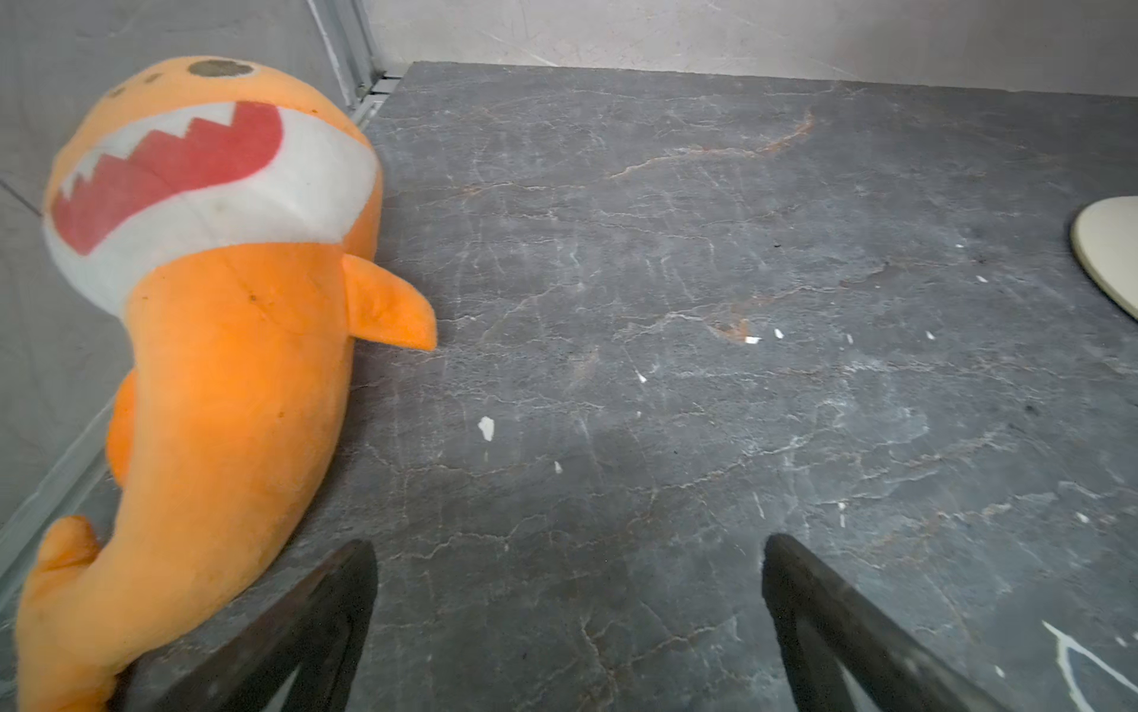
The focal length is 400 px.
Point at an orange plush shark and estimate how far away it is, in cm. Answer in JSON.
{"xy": [211, 201], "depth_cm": 13.0}
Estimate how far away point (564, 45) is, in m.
0.363
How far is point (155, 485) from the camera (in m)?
0.116
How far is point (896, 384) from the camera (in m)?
0.178
